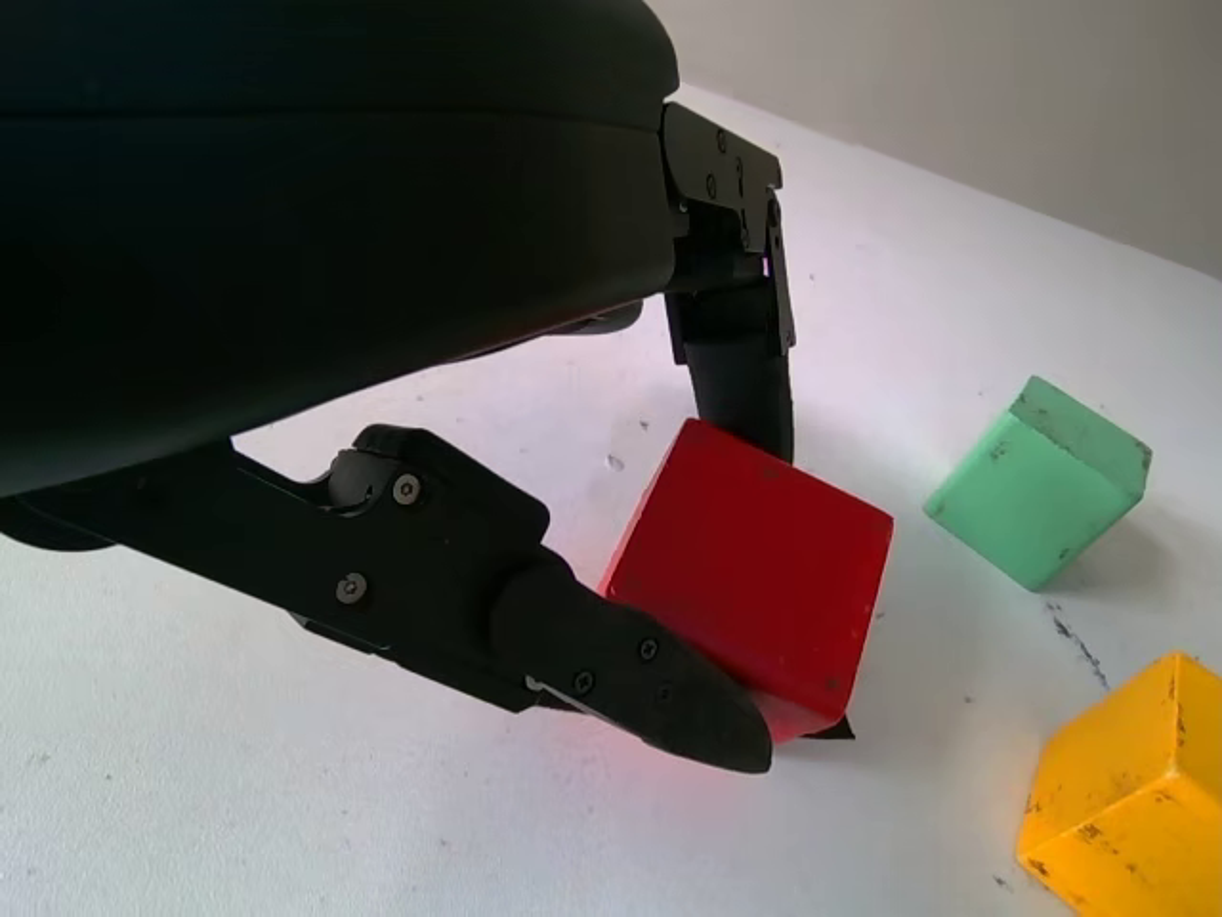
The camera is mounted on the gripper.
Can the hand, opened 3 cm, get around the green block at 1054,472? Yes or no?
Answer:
no
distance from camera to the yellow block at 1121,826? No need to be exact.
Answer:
Close to 14 cm.
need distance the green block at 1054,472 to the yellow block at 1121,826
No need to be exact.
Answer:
Around 10 cm.
